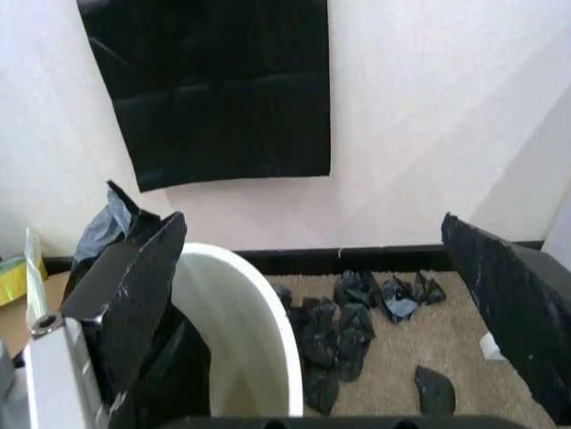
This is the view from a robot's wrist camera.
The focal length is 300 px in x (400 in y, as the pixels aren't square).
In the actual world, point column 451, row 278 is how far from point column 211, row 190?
46.7 cm
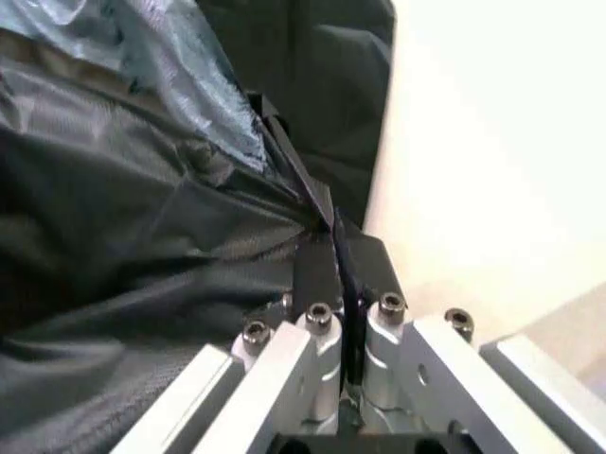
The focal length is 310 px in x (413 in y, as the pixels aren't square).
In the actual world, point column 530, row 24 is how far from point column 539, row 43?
1.5 cm
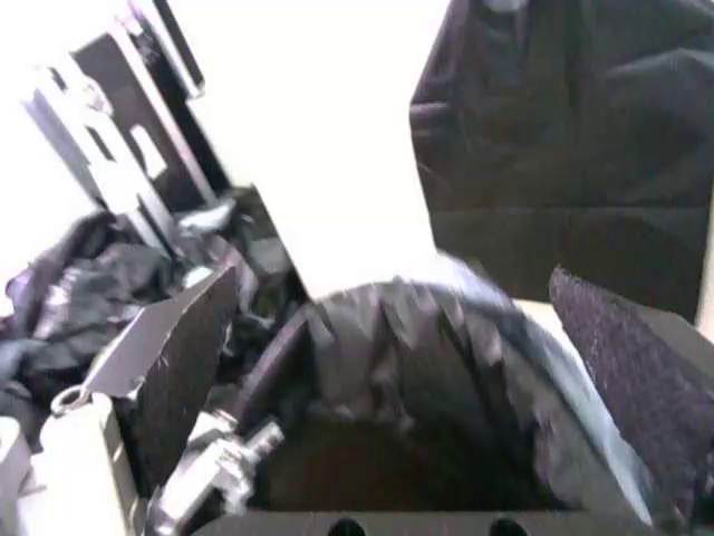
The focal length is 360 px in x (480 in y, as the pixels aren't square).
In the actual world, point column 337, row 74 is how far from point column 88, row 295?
84.0 cm
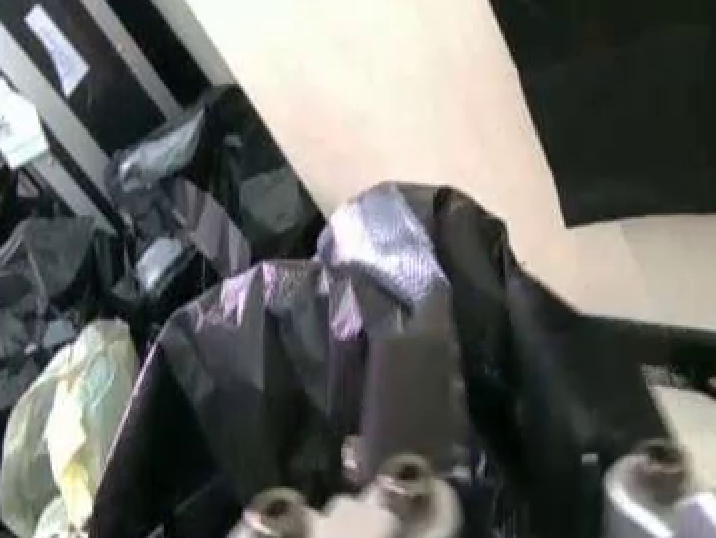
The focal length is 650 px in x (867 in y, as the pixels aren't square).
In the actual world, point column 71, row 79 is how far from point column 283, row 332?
112.1 cm
